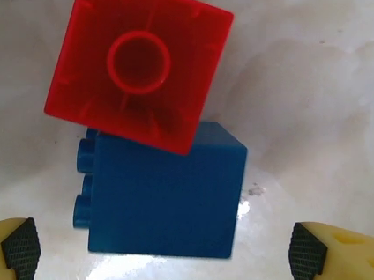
**Vertical offset of the blue brick at x=162, y=192 w.r.t. gripper axis, gripper frame.**
1.5 cm up.

**How far left/right must the TCP travel to sit in line with the red brick at x=140, y=77?**
0.5 cm to the left.

**Camera distance of the blue brick at x=162, y=192?**
8.7 cm.

